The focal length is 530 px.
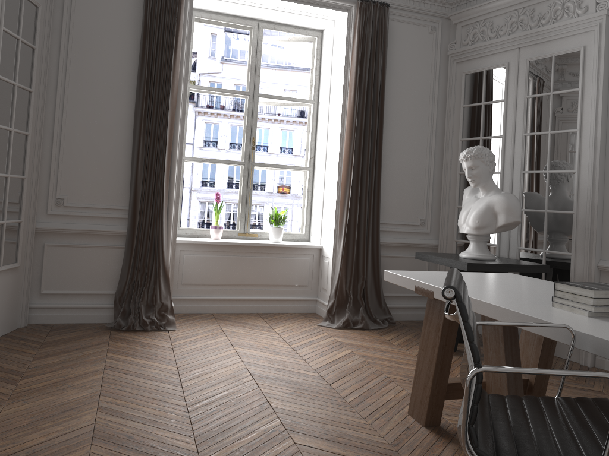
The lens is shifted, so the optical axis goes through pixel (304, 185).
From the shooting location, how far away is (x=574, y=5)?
14.1 ft

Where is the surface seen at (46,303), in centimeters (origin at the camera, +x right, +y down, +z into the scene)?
(-211, 96, 430)

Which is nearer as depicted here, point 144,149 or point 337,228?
point 144,149

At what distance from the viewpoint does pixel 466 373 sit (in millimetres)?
1752

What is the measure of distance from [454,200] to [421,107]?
3.29 feet

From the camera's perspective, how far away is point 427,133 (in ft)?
17.8

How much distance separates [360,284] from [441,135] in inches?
70.0

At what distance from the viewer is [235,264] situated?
16.8 feet

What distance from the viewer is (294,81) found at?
8.59m

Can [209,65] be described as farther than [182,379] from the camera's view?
Yes

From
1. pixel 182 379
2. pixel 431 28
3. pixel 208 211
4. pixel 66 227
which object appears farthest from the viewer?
pixel 208 211

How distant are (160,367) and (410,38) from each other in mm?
3896

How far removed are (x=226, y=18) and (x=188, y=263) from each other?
253 cm

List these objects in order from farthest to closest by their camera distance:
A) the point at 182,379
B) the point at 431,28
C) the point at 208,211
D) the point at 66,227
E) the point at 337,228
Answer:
the point at 208,211
the point at 431,28
the point at 337,228
the point at 66,227
the point at 182,379

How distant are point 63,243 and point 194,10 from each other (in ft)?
8.66

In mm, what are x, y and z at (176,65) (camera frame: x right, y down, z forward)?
(-1100, -1040, 4535)

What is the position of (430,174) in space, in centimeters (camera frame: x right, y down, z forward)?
(129, -11, 541)

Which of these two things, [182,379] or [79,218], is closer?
[182,379]

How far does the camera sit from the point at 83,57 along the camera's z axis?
14.5ft

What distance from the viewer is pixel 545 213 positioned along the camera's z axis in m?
4.41

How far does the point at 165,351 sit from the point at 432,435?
1.96 meters

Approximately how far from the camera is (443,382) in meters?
2.68

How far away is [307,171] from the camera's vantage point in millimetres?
5857
